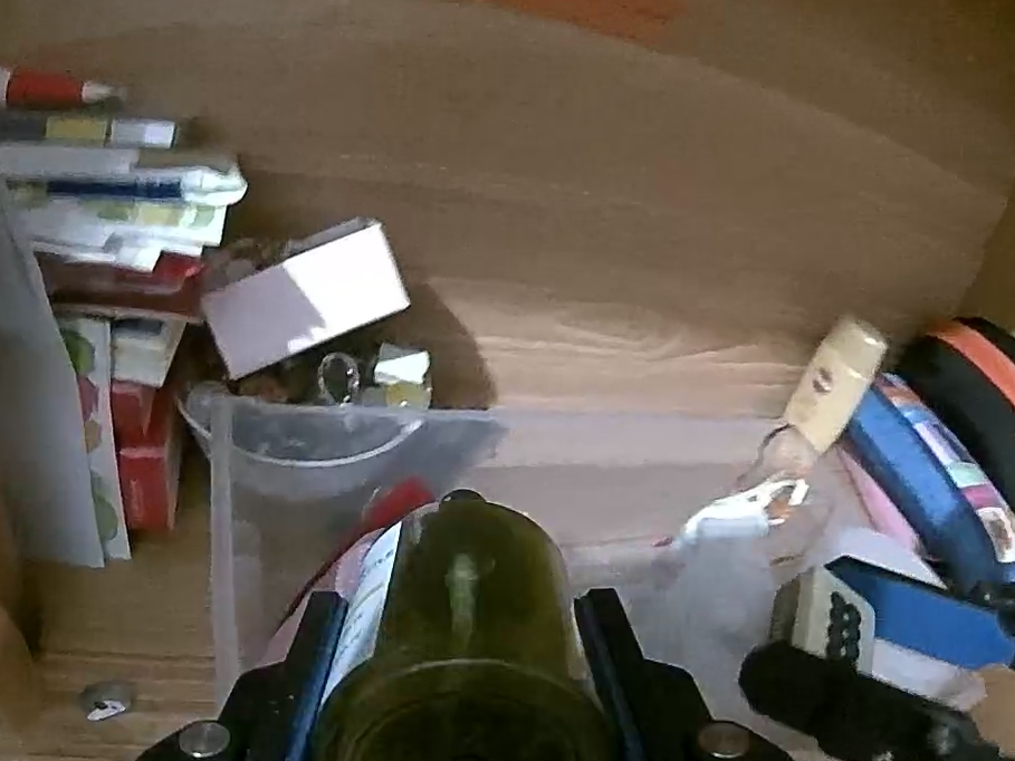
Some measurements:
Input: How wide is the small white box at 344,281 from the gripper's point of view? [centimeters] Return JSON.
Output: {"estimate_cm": 3.3}
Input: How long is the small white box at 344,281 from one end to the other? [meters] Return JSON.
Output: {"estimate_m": 0.071}
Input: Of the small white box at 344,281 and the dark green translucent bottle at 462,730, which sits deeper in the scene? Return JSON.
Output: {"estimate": "small white box"}
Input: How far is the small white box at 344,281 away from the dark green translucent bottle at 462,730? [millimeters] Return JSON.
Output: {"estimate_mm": 190}
